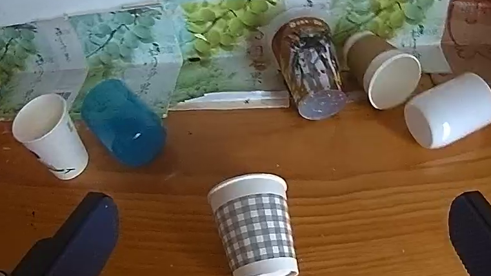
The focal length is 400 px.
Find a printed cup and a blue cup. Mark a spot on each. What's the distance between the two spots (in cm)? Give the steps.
Printed cup: at (311, 70), depth ≈ 43.8 cm
Blue cup: at (123, 120), depth ≈ 41.4 cm
Difference in the image plane ≈ 21.6 cm
Depth difference = 43.8 - 41.4 = 2.4 cm
Straight-line distance = √(difference in the image plane² + depth difference²) = √(21.6² + 2.4²) = 21.7 cm
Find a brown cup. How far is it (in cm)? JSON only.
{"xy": [381, 68], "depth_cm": 43.0}
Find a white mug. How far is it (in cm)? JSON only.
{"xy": [450, 110], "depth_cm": 39.0}
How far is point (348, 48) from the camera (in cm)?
49.0
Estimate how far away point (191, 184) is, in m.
0.41
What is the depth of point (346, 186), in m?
0.40
